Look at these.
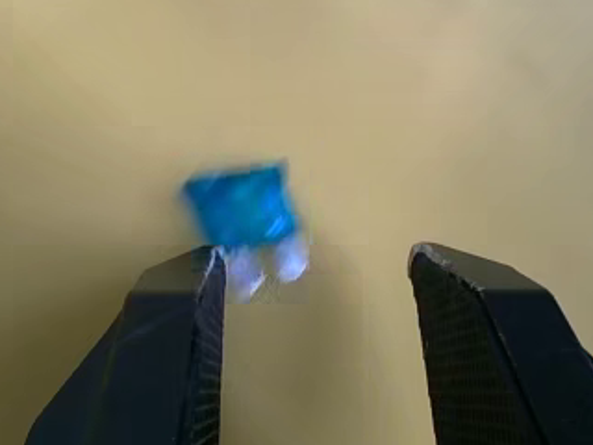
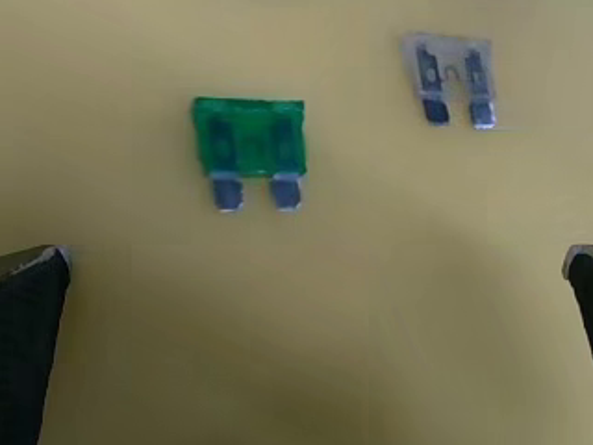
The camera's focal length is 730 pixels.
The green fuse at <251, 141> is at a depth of 12.0 centimetres.
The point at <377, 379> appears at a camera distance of 11.2 centimetres.
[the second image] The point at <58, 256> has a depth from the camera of 9.8 centimetres.
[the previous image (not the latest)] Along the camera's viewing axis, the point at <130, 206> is 11.1 centimetres out.
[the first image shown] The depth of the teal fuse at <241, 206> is 11.5 centimetres.
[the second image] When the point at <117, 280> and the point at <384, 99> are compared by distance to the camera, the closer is the point at <117, 280>.
